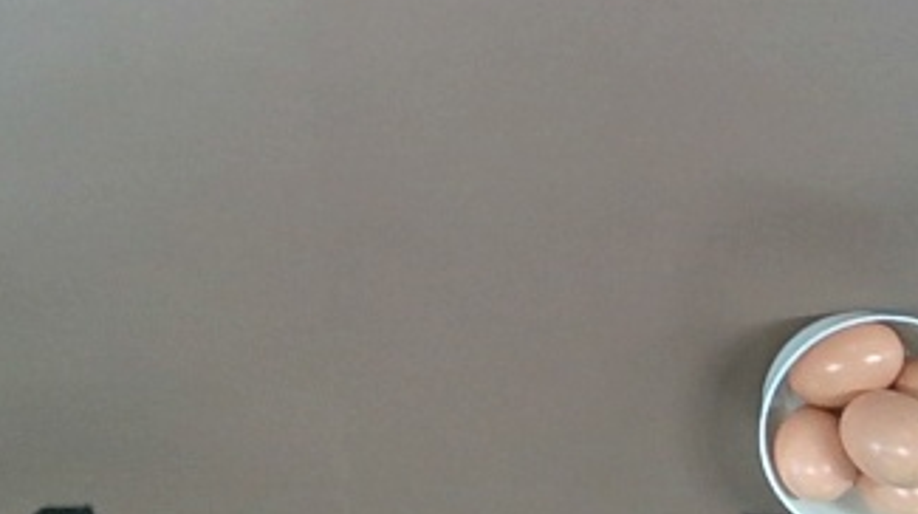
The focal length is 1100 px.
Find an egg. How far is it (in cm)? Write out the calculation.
Pixel: (860, 360)
Endpoints: (793, 385), (901, 344)
Apparent size = sqrt((901 - 793)^2 + (385 - 344)^2) = 116 px
True size: about 5.7 cm
Depth = focal length * true size / apparent size = 1100 * 5.7 / 116 = 54.1 cm
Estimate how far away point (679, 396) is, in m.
0.579
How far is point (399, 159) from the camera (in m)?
0.565
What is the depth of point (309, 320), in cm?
57.8
